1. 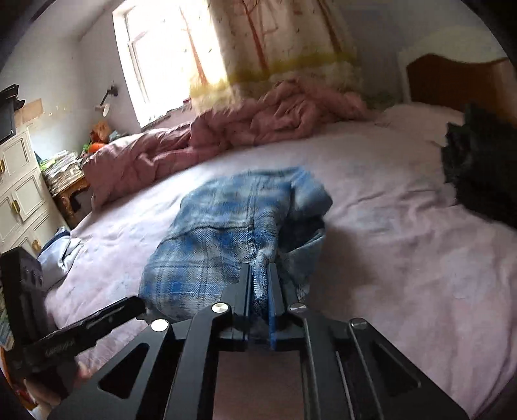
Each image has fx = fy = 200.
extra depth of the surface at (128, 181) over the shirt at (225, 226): 58.9 cm
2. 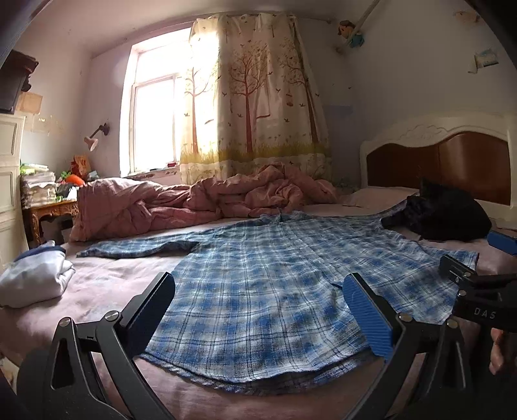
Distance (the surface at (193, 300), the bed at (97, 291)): 23.7 cm
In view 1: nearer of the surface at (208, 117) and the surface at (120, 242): the surface at (120, 242)
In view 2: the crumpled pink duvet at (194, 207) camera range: 96.9 cm
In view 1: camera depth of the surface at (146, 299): 14.9 cm
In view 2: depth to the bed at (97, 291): 29.5 cm
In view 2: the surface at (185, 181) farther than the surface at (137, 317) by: 136.7 cm
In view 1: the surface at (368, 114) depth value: 77.5 cm
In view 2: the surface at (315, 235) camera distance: 60.6 cm
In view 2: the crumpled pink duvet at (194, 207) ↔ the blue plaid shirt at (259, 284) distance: 72.8 cm
